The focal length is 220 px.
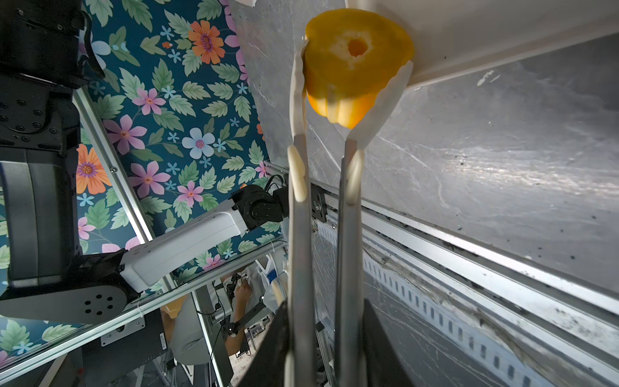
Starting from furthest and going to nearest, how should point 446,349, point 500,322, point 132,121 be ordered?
point 132,121 → point 446,349 → point 500,322

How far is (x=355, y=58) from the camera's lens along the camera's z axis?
0.154 m

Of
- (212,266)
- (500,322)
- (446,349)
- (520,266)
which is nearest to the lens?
(520,266)

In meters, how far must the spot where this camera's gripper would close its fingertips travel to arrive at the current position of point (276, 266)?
0.846

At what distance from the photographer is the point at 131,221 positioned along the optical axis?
1.937 ft

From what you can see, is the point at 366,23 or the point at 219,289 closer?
the point at 366,23

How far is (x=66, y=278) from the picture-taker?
0.962 ft

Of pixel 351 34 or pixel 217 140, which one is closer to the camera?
pixel 351 34

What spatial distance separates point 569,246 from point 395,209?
0.486ft

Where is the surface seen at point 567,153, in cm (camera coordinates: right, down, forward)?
(14.3, -1.8, 12.7)

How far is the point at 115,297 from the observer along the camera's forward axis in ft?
1.031

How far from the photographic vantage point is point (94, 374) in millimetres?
690

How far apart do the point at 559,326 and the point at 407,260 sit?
0.441 feet

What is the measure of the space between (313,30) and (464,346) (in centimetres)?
32.2

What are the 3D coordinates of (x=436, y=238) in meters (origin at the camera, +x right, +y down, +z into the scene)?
(0.121, 0.052, 0.234)

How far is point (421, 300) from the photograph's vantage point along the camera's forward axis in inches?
10.59

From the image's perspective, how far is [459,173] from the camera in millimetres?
186

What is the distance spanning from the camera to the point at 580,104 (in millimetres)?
117

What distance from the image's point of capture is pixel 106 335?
0.717m

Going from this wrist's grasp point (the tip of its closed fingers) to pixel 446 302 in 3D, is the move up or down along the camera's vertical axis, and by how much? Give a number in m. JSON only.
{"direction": "down", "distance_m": 0.067}

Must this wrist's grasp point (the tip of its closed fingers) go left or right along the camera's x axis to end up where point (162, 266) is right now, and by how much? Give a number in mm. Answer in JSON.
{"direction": "left", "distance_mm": 276}

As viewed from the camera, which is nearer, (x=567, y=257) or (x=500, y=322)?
(x=567, y=257)

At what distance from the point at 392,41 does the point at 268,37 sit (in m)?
0.355

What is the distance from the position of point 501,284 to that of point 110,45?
86.6 cm

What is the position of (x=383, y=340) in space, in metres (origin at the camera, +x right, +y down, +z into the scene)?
(0.017, 0.040, 0.061)

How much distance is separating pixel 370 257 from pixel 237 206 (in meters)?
0.255

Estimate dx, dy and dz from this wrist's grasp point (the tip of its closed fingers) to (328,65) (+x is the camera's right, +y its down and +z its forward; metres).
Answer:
(0.004, -0.130, 0.058)
